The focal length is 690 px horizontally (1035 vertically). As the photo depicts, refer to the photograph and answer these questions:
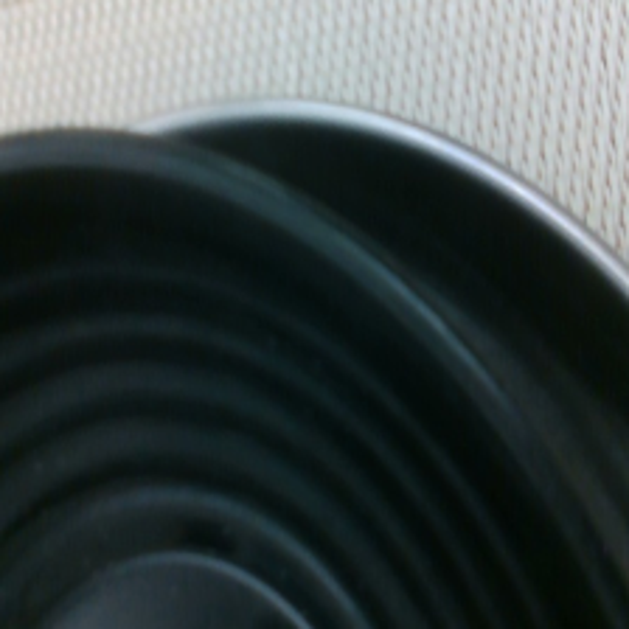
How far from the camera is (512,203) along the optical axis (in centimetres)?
9.2

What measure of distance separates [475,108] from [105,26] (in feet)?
0.21

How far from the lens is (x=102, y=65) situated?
4.84 inches

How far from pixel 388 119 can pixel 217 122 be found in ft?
0.08

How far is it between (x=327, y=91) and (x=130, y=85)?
1.39 inches

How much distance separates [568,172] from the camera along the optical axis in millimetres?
106

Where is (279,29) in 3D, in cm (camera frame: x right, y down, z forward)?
(-0.8, -3.2, 11.7)

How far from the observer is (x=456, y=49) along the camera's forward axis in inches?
4.37

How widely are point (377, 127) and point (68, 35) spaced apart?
0.06 m

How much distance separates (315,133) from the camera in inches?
3.81

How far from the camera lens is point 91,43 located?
0.12m

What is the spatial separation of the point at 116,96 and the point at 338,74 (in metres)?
0.04

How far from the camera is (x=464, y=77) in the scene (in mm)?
110

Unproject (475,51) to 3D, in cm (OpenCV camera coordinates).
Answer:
(2.4, -2.8, 11.0)

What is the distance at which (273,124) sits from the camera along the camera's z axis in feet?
0.32

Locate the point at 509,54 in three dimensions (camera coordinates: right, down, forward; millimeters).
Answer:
(29, -27, 109)

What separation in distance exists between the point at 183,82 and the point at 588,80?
0.07 m

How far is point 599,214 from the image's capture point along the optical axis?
0.343 ft
